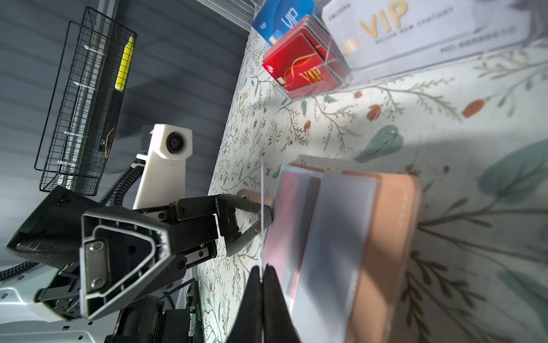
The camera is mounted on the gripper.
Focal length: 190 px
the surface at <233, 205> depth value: 8.4 in.
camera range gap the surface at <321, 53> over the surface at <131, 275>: 1.7 in.
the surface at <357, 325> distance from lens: 3.4 in.
